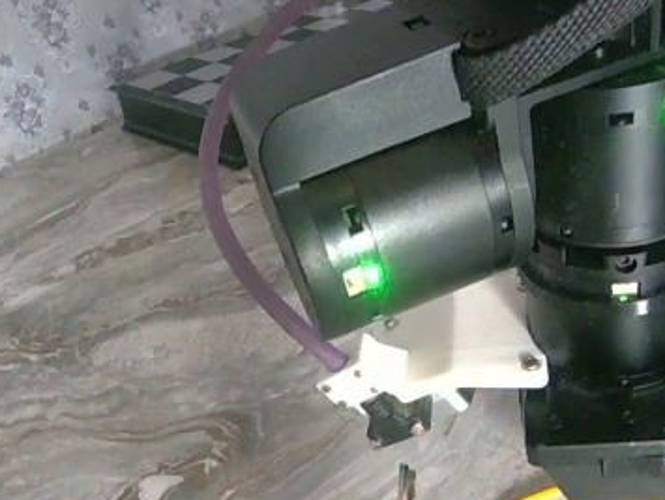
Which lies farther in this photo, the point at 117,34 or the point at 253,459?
the point at 117,34

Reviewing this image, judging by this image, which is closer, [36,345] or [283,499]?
[283,499]

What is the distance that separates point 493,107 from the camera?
0.162 meters

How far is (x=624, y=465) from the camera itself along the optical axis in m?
0.215

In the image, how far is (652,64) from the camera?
17.1 centimetres

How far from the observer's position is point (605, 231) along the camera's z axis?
0.193m

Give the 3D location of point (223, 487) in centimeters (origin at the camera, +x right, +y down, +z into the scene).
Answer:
(-5.2, 11.4, 34.7)

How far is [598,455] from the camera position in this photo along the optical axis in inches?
8.44

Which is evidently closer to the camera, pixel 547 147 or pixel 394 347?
pixel 547 147

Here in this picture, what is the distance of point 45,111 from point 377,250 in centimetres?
66.6

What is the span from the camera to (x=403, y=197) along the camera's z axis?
0.165m

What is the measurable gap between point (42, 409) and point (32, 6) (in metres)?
0.451

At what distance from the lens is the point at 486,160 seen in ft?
0.547

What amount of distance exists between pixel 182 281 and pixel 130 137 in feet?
0.899

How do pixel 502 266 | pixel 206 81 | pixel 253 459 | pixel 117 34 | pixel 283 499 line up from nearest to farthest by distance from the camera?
pixel 502 266, pixel 283 499, pixel 253 459, pixel 206 81, pixel 117 34

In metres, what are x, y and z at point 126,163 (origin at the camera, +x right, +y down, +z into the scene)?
(-0.182, -0.075, 0.677)

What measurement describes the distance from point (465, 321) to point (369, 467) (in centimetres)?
12.5

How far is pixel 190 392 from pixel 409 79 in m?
0.295

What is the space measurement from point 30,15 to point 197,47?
0.197m

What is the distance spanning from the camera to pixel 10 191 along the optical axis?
2.173ft

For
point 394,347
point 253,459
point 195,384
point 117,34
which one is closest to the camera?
point 394,347

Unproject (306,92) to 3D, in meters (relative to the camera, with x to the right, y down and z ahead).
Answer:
(-0.005, -0.032, 0.155)

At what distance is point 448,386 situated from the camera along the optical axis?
0.244 meters
